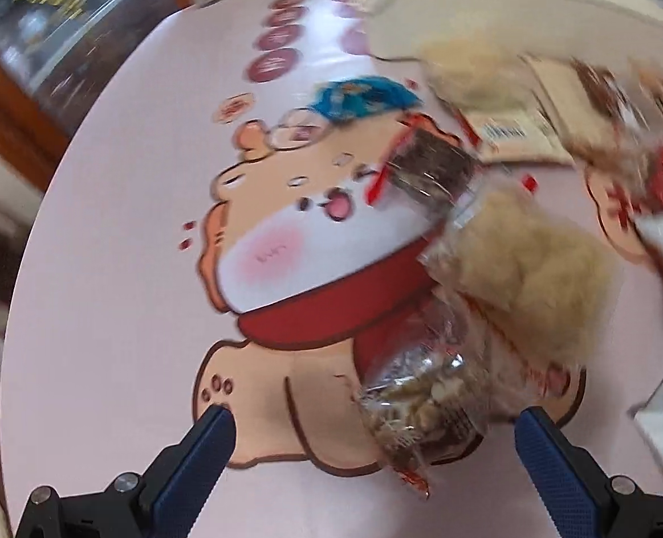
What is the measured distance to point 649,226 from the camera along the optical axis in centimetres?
14.0

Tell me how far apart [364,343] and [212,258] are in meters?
0.107

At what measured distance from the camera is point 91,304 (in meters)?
0.220

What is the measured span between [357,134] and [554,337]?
0.574 ft

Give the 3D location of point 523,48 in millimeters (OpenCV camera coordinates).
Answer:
(153, -197, 224)

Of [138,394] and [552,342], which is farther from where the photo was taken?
[138,394]

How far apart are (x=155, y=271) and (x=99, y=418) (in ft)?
0.349

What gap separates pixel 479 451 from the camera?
0.431 ft

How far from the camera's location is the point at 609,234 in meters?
0.160

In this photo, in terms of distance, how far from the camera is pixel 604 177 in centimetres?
17.6

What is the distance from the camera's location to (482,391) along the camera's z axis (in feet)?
0.404

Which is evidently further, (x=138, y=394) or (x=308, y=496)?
(x=138, y=394)

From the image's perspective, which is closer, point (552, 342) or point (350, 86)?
point (552, 342)

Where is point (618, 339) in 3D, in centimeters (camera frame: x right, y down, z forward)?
(14.9, 3.2, 13.5)

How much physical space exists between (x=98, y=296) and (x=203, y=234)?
0.332 feet

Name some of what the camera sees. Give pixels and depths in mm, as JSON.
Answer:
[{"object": "dark brown packet", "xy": [431, 171], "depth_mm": 175}, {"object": "pale puffed-snack packet", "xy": [527, 274], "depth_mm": 132}, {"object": "blue packet", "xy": [361, 98], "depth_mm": 217}]

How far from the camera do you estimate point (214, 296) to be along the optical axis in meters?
0.195

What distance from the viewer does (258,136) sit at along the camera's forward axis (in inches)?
9.74
